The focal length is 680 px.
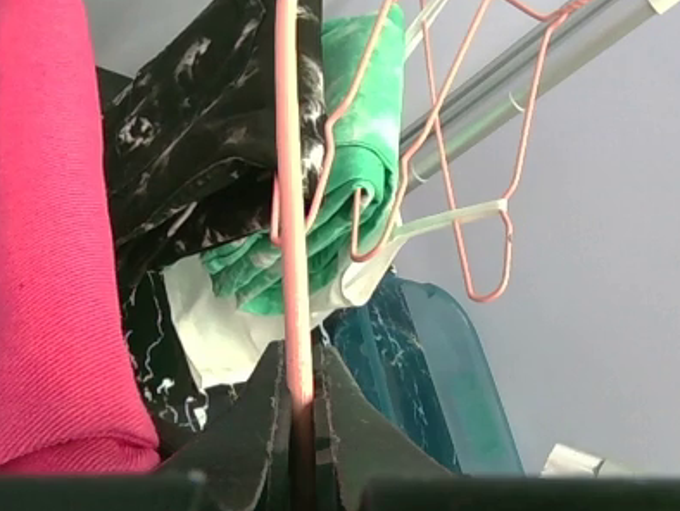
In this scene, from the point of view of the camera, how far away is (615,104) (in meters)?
0.911

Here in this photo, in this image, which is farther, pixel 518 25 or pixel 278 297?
pixel 518 25

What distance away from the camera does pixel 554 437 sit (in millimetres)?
888

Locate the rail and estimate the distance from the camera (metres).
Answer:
(594,14), 0.595 metres

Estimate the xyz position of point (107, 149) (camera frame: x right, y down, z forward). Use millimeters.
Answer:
(-186, -85, 534)

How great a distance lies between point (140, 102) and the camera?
1.757ft

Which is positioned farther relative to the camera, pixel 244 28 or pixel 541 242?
pixel 541 242

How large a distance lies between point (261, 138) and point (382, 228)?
20.7 cm

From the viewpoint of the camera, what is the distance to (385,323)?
98.6 centimetres

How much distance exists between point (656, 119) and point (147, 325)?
675 millimetres

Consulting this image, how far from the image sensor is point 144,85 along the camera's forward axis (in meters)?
0.555

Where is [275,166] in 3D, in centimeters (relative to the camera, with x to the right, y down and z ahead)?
(-3.7, -5.1, 38.7)

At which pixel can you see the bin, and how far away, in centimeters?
[428,375], 100.1 centimeters

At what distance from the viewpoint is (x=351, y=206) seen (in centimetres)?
50.4

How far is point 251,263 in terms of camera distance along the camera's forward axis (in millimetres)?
564

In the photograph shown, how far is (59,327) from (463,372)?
83.2 cm

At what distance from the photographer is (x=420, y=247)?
1.090 metres

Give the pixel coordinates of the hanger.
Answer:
[295, 289]

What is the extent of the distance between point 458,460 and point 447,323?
0.647 feet

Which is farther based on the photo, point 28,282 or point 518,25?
point 518,25
